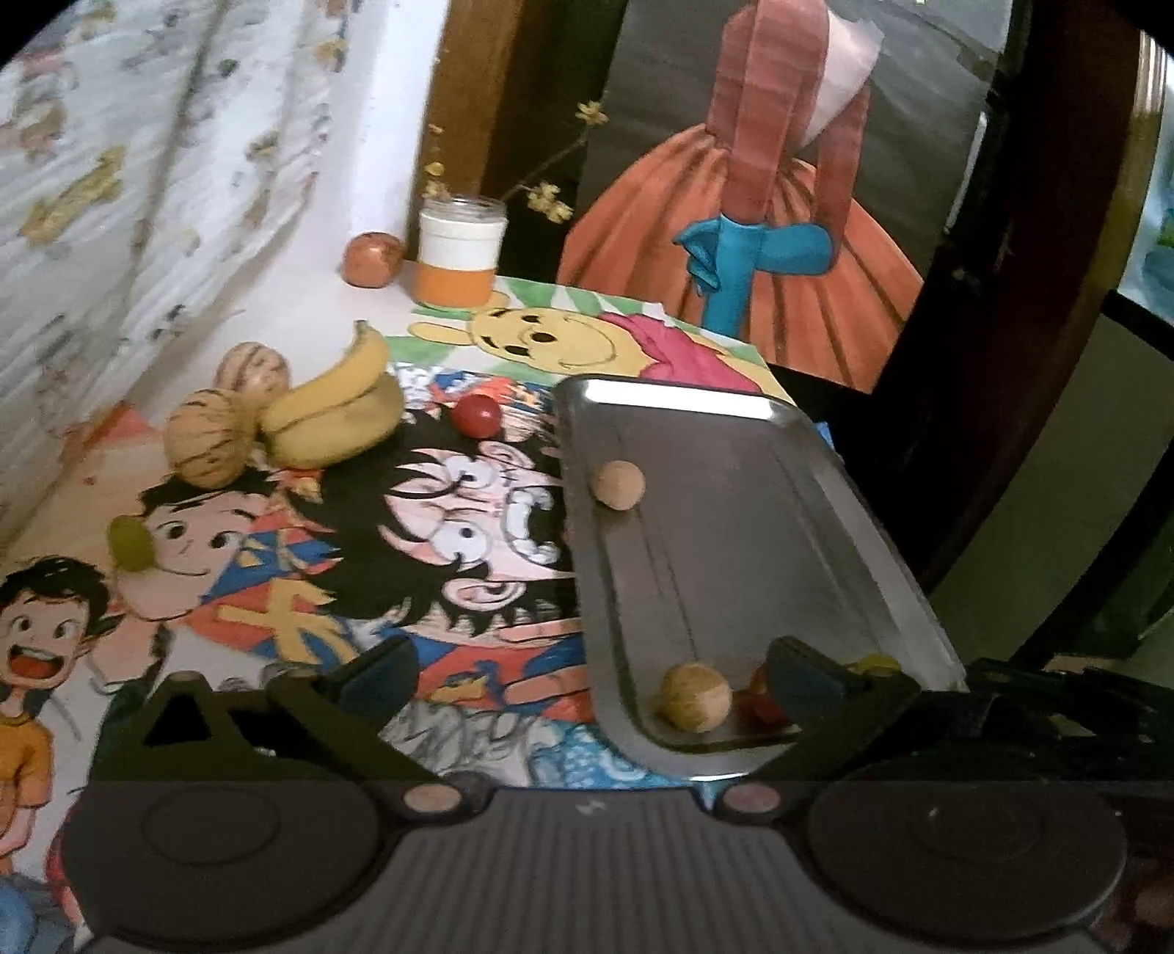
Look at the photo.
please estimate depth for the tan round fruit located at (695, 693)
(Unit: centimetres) 19.6
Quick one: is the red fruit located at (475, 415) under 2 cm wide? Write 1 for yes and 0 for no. 0
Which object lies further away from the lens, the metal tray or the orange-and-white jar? orange-and-white jar
